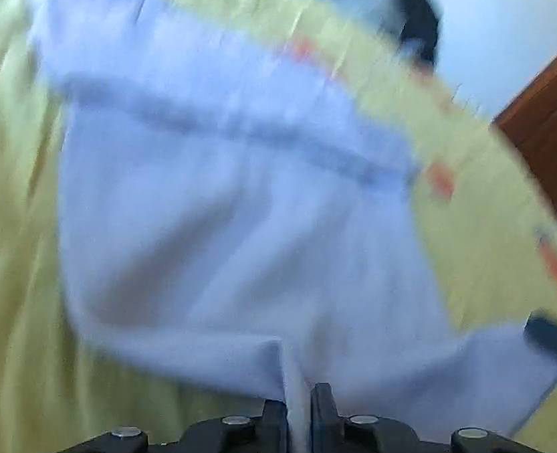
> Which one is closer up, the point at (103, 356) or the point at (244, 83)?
The point at (103, 356).
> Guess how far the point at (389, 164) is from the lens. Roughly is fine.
About 19 inches.
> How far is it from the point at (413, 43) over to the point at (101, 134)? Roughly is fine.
About 78 inches.
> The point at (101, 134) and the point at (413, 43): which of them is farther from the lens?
The point at (413, 43).
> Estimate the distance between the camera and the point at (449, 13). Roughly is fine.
About 83 inches.
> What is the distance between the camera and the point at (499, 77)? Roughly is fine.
About 86 inches.
